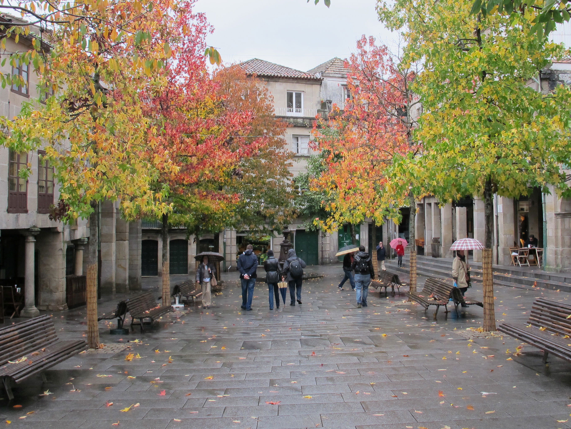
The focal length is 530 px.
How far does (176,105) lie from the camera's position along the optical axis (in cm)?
1600

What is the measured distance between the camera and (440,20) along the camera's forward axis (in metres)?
11.1

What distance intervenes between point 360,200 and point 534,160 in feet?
29.2

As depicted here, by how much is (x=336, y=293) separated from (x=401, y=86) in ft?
26.4

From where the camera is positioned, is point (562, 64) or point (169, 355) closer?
point (169, 355)

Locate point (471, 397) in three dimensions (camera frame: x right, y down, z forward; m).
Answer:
(2.21, 2.17, 6.19)

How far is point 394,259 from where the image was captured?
37.8 meters

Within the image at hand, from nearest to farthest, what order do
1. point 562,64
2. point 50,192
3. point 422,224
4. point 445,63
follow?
point 445,63, point 50,192, point 562,64, point 422,224

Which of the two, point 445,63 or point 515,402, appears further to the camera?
point 445,63

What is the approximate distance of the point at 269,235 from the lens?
98.4 feet

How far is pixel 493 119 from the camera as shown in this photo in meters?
10.2

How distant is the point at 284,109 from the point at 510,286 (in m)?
23.1

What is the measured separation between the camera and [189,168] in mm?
16641

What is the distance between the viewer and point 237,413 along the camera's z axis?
5.92 metres

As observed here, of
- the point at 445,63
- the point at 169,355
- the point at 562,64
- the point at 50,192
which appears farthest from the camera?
the point at 562,64

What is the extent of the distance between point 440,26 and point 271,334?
24.5ft

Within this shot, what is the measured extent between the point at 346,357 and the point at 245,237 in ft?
90.5

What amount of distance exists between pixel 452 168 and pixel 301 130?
29137 millimetres

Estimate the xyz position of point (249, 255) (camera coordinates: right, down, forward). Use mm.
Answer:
(-1034, 1206, 15389)

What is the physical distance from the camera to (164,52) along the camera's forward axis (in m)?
7.17

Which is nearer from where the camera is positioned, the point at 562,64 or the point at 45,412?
the point at 45,412

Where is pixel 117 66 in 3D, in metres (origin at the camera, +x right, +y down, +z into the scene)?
(-2.23, -1.96, 7.04)

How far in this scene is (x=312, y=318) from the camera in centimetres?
1325
